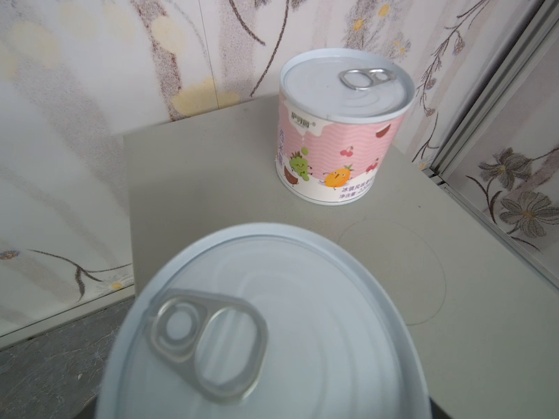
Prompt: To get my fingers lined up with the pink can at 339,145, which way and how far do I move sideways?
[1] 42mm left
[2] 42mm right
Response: [2]

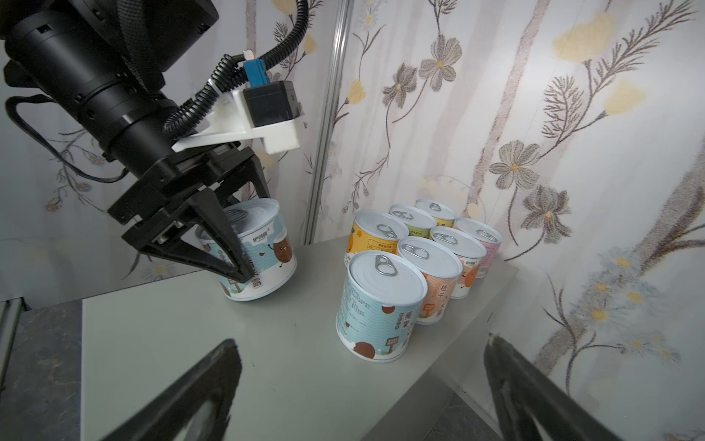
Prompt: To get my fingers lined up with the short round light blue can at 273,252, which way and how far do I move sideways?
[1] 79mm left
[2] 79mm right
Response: [1]

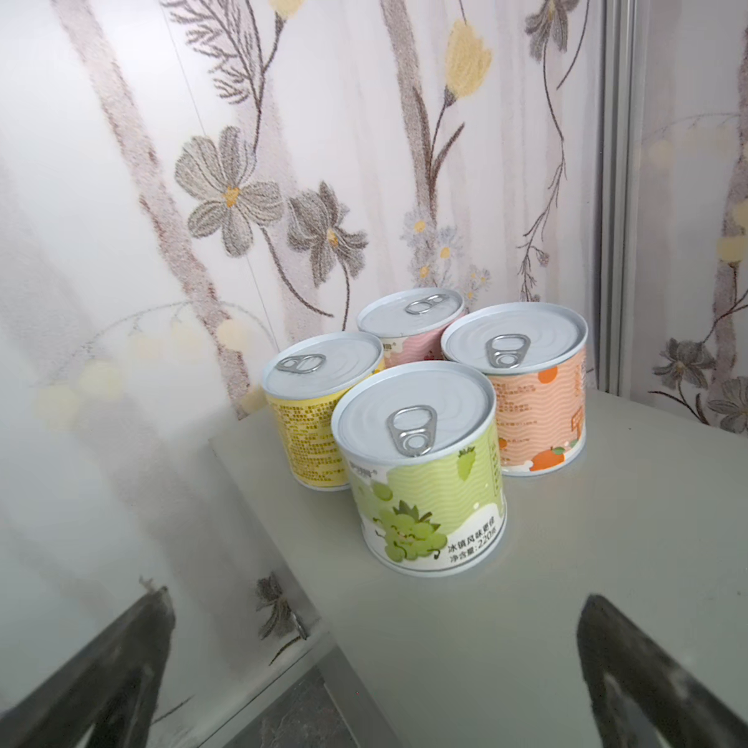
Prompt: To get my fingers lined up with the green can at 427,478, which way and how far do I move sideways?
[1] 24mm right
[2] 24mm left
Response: [1]

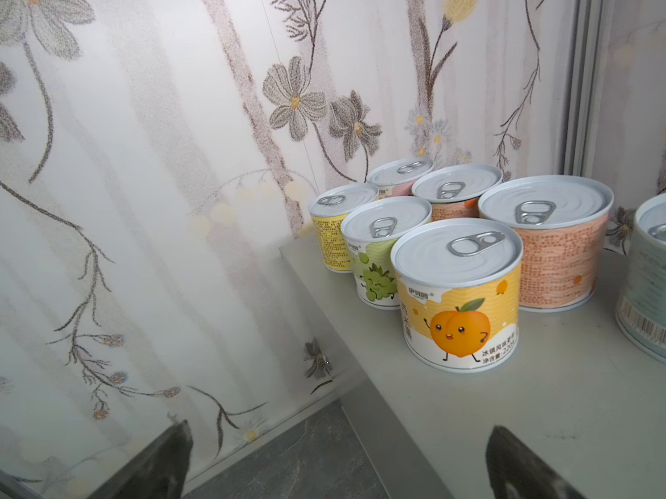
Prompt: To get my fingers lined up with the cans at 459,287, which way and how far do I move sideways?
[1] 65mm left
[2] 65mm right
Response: [2]

